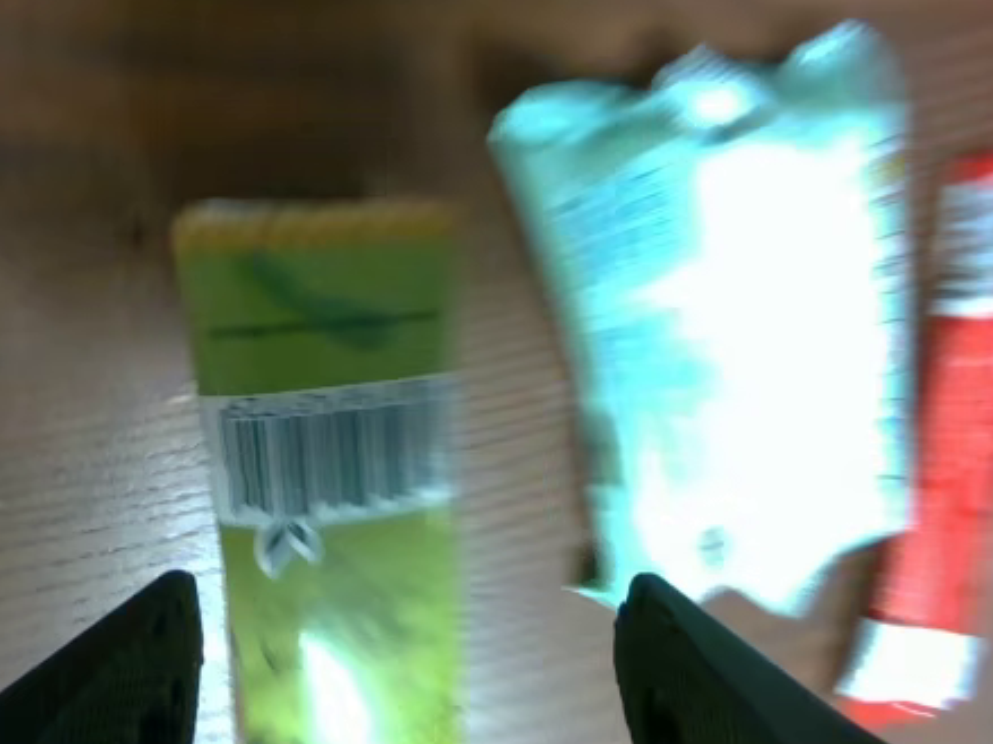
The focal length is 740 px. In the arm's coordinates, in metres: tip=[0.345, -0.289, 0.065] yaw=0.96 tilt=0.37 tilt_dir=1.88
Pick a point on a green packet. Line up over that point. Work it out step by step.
Green packet: pixel (315, 281)
Going straight down, the gripper lands at: (378, 573)
Error right in the picture ~ -0.009 m
Error up in the picture ~ 0.043 m
Picture right, in the arm's axes = (cos(yaw), sin(yaw)) = (cos(0.96), sin(0.96)) = (0.574, 0.819)
Picture up, in the arm's axes = (-sin(yaw), cos(yaw)) = (-0.819, 0.574)
Move = error right * picture right + error up * picture up = -0.009 * (0.574, 0.819) + 0.043 * (-0.819, 0.574) = (-0.040, 0.017) m
Target = tip + move = (0.345, -0.289) + (-0.040, 0.017) = (0.305, -0.272) m
Length of the move = sqrt((-0.040)**2 + 0.017**2) = 0.043 m
Lined up before moving (within 0.02 m)? 0.043 >= 0.02, so no
